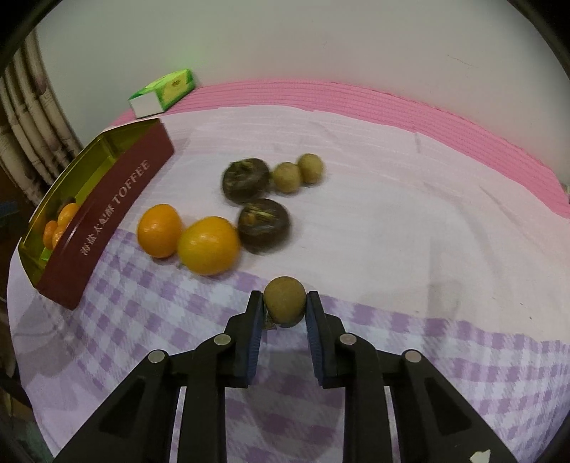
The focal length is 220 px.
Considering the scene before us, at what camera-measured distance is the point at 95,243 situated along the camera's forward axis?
0.154 m

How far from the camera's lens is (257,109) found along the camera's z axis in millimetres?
276

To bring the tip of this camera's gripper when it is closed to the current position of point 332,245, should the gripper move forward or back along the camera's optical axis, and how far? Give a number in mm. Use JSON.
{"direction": "forward", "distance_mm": 21}

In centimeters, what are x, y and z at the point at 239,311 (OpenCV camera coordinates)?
(-2.7, 4.3, 12.9)

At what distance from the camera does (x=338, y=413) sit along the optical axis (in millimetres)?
92

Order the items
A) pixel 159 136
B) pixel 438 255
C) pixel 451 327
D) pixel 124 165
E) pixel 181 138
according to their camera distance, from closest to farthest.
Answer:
pixel 451 327 → pixel 438 255 → pixel 124 165 → pixel 159 136 → pixel 181 138

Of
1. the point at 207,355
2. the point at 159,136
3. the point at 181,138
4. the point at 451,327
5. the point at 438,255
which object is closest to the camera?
the point at 207,355

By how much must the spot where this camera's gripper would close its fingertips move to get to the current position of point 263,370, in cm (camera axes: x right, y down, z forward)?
(-1.3, 3.7, -2.0)

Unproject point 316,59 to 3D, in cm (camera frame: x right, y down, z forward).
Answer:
(6.0, -33.9, 29.8)

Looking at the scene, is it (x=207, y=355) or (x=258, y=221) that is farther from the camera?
(x=258, y=221)

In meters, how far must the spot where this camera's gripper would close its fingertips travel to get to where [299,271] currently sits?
0.023

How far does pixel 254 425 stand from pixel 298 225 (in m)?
0.138

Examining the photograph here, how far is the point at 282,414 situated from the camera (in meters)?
0.095

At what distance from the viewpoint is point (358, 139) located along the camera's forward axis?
218 millimetres

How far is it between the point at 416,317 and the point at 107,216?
0.897 feet

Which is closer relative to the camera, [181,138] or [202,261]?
[202,261]

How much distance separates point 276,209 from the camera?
144mm

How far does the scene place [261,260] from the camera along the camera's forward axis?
0.486 ft

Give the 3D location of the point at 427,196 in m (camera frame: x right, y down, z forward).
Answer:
(0.133, -0.043, 0.168)

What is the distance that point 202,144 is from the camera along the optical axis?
0.238 meters

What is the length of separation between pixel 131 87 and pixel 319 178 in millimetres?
673

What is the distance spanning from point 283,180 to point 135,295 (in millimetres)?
148

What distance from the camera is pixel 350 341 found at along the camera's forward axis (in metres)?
0.074

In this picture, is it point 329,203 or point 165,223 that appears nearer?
point 165,223

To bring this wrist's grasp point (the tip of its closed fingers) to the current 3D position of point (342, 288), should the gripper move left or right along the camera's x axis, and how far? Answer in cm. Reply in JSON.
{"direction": "right", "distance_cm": 3.6}

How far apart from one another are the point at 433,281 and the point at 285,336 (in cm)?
10.9

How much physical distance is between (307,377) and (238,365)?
0.059 meters
